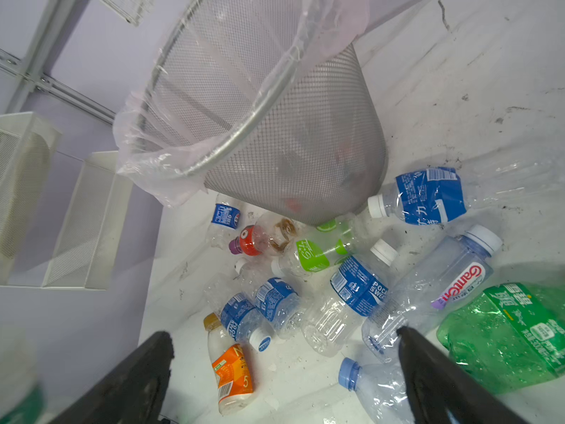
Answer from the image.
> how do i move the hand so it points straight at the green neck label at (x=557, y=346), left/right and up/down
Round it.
The lateral and vertical move bringing the gripper in line with the green neck label at (x=557, y=346) is 24 cm right and 11 cm down.
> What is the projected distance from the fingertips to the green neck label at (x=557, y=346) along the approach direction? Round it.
Projected onto the approach axis, the distance from the fingertips to the green neck label at (x=557, y=346) comes to 7 cm.
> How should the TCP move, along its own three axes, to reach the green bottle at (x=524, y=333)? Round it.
Using the gripper's own axes, the move from the fingertips to the green bottle at (x=524, y=333) is 23 cm right, 11 cm down and 8 cm forward.
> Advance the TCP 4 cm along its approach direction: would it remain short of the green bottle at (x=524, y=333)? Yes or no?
Yes
